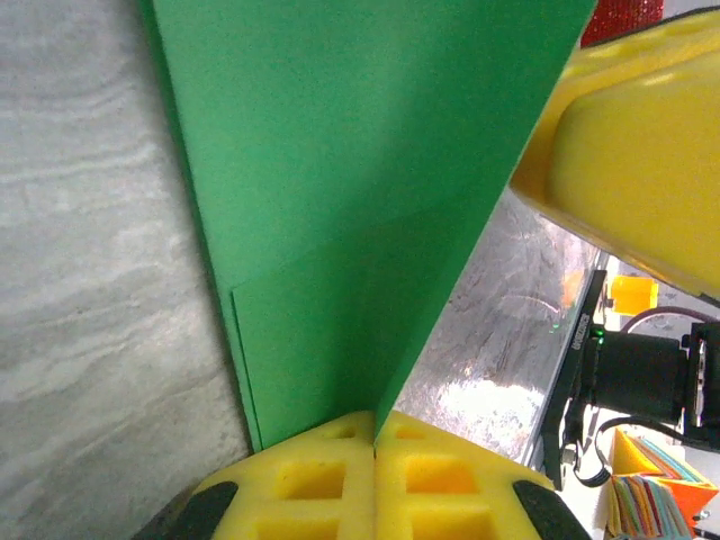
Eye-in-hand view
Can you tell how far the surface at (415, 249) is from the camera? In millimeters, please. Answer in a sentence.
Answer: The estimated depth of the surface at (415, 249) from the camera is 87 mm.
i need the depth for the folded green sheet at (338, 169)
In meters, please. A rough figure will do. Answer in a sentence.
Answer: The range from the camera to the folded green sheet at (338, 169) is 0.08 m.
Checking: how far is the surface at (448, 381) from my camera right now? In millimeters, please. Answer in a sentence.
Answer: The surface at (448, 381) has a depth from the camera of 146 mm.
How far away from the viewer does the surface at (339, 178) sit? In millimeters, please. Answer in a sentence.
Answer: Relative to the camera, the surface at (339, 178) sits at a depth of 79 mm.
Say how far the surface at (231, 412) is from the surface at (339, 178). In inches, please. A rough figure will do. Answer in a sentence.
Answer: From the surface at (231, 412) to the surface at (339, 178) it is 2 in.
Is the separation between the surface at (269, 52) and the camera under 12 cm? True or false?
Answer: True.
